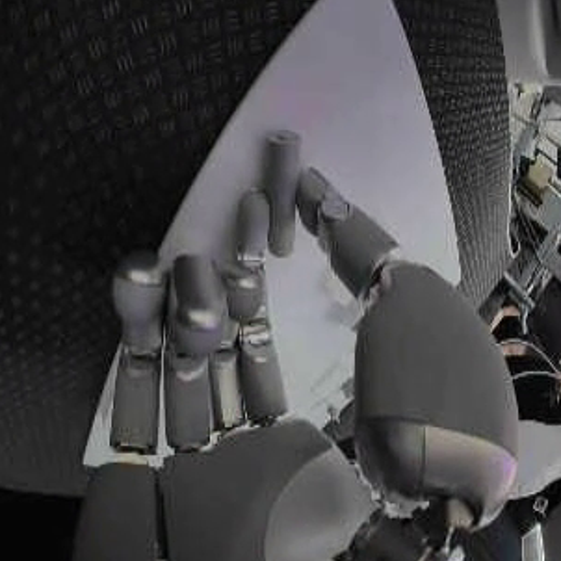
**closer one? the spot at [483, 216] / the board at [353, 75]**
It's the board at [353, 75].

